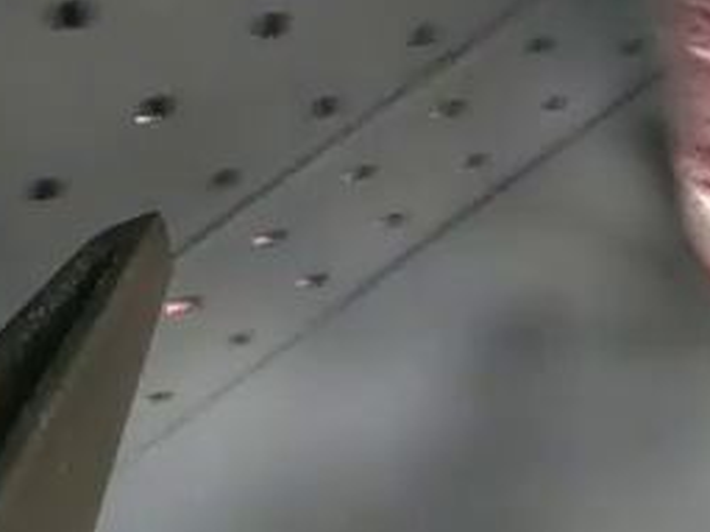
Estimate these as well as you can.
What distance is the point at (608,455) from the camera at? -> 0.204 meters
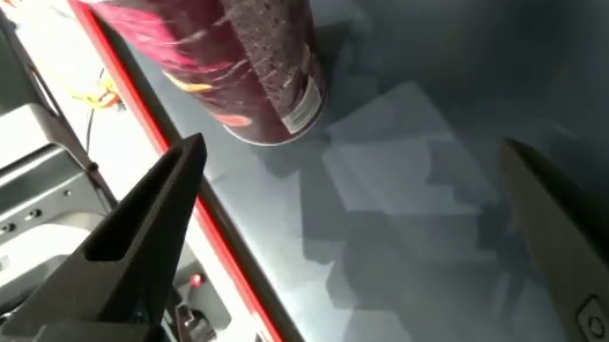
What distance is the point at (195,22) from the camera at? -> 0.096 meters
